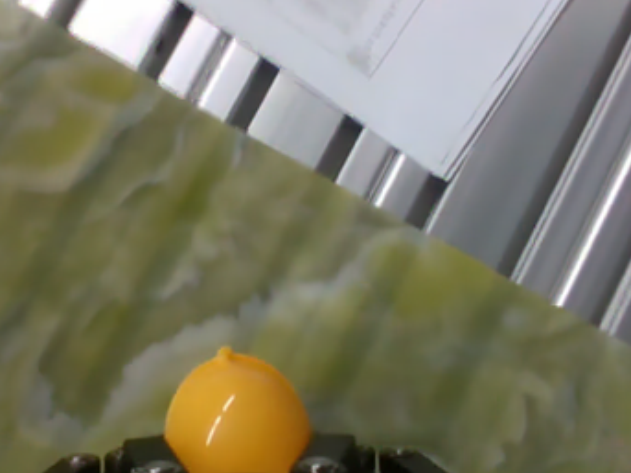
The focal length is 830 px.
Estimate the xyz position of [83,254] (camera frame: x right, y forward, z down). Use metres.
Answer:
(-0.087, 0.308, 0.007)

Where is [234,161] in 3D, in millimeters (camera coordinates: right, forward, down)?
(-31, 317, -29)

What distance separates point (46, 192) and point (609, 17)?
232 millimetres

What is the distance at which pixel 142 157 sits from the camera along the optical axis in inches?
12.33

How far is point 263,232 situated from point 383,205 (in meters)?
0.048

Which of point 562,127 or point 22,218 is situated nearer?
point 22,218

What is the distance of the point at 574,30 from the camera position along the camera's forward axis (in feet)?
1.113

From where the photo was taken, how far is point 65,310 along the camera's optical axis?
305 millimetres

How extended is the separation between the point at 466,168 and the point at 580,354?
0.083m

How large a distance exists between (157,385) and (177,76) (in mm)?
118

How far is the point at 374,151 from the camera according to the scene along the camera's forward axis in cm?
32.6

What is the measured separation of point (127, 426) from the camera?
30.5cm

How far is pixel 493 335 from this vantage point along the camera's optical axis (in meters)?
0.325

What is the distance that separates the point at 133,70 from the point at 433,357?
159 millimetres

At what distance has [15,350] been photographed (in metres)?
0.302

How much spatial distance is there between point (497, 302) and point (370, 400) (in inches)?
2.43

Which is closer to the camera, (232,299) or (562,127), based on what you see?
(232,299)

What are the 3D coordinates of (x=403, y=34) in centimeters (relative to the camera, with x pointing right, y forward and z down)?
(3.5, 33.0, -8.0)

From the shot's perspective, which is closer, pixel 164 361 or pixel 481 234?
pixel 164 361

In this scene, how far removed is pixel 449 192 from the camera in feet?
1.078

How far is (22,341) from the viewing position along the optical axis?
30.2cm
